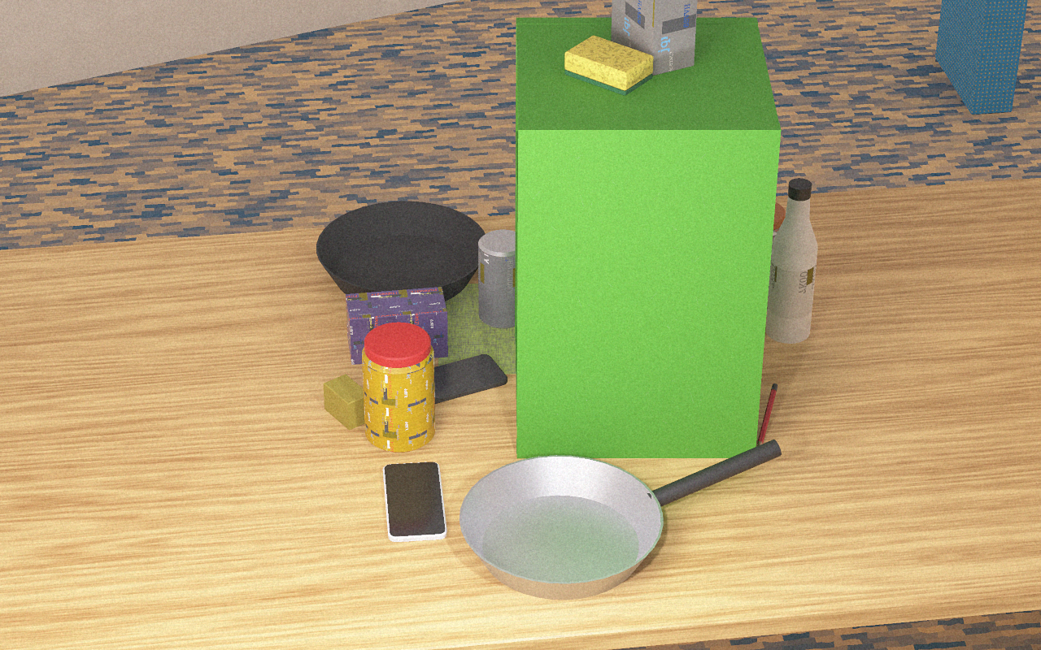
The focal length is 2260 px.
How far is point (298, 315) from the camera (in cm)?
309.2
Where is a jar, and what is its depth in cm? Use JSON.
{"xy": [398, 387], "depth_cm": 277.4}
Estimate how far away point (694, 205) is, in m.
2.624
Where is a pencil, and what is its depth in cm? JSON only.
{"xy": [767, 414], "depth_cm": 289.6}
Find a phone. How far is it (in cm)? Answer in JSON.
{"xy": [414, 502], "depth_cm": 274.2}
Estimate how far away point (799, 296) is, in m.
3.000
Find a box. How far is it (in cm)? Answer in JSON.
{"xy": [397, 309], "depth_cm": 297.2}
